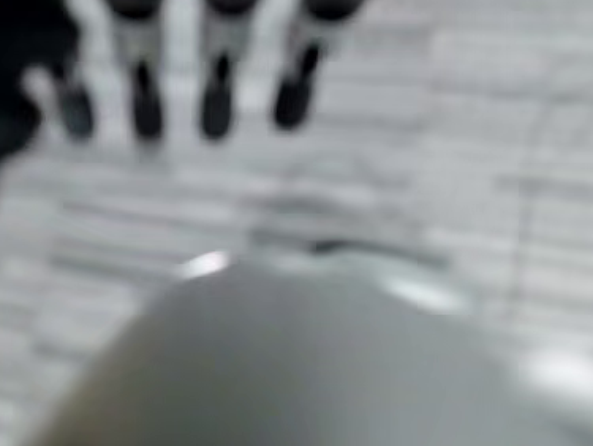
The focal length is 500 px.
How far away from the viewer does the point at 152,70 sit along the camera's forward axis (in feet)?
0.37

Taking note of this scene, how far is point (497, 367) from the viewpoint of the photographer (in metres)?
0.19

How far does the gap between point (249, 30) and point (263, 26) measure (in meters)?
0.43

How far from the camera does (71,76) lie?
0.336 ft

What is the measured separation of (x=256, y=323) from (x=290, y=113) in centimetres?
6.8

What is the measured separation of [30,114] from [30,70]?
0.01 meters

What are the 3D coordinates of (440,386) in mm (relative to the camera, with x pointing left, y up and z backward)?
(-40, -47, -158)

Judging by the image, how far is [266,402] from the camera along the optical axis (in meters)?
0.13

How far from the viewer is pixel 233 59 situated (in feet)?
0.39

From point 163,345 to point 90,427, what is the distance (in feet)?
0.11

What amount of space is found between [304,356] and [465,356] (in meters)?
0.06

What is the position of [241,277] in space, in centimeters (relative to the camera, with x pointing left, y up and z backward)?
(2.1, -2.1, -18.9)

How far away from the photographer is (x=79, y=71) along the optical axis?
10.7cm

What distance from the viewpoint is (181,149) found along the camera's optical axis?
1.744 ft

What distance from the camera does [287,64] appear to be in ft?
0.39

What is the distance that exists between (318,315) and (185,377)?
51 mm

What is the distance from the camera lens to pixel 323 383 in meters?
0.14

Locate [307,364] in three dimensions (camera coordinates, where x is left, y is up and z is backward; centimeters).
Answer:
(-0.3, -4.0, -14.7)
